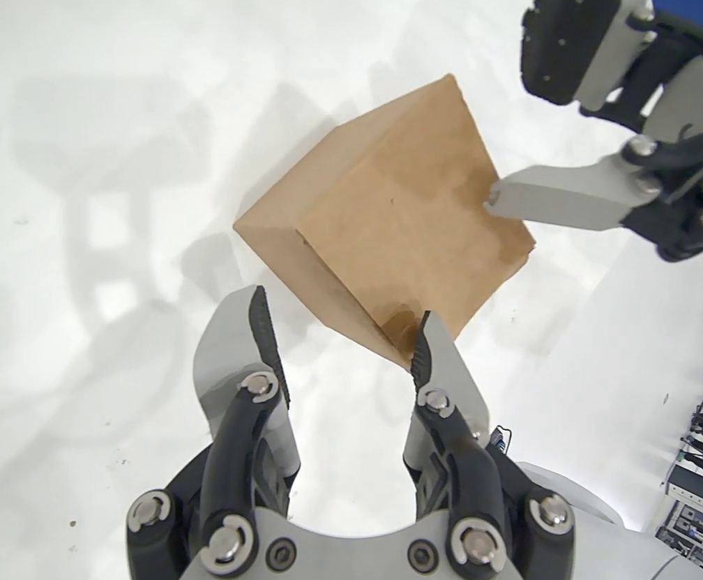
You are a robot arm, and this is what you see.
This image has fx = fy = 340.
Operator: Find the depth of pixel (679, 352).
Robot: 139.2 inches.
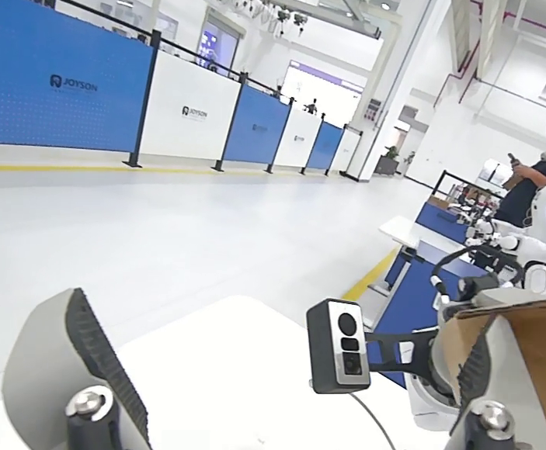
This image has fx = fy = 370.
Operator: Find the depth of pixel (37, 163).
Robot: 116.2 inches.
